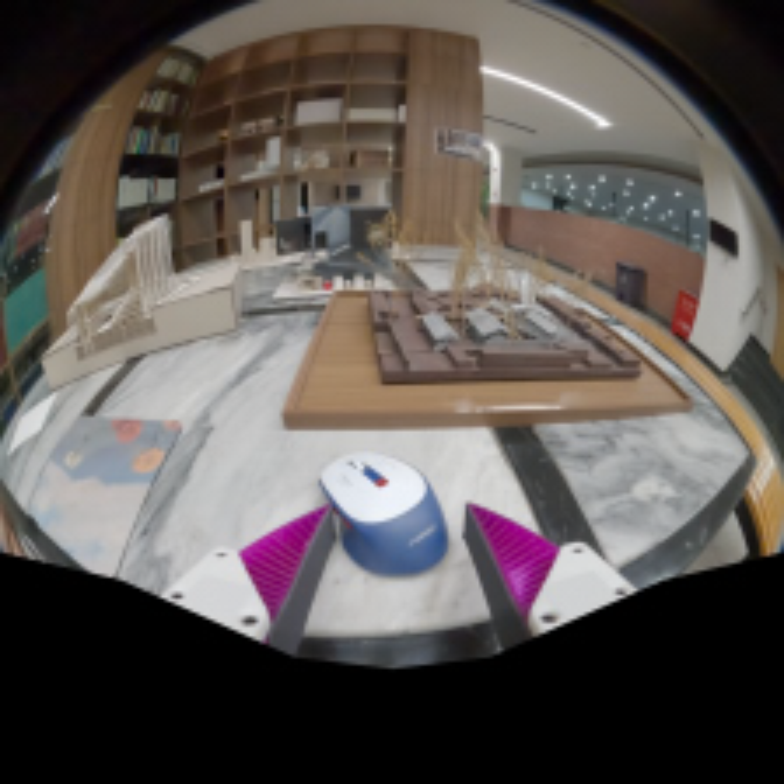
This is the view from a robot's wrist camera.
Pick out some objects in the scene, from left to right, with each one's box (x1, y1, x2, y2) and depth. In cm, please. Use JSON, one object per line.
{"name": "white architectural model", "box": [238, 220, 276, 270], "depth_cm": 131.1}
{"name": "black computer monitor", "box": [276, 217, 312, 256], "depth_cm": 68.3}
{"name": "wooden board", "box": [284, 294, 693, 430], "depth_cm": 34.0}
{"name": "blue and white computer mouse", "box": [322, 452, 448, 578], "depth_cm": 16.9}
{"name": "black computer monitor", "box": [350, 206, 388, 252], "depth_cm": 58.2}
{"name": "brown architectural model", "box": [371, 287, 640, 385], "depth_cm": 41.6}
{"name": "black trash bin", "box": [616, 262, 648, 308], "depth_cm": 312.7}

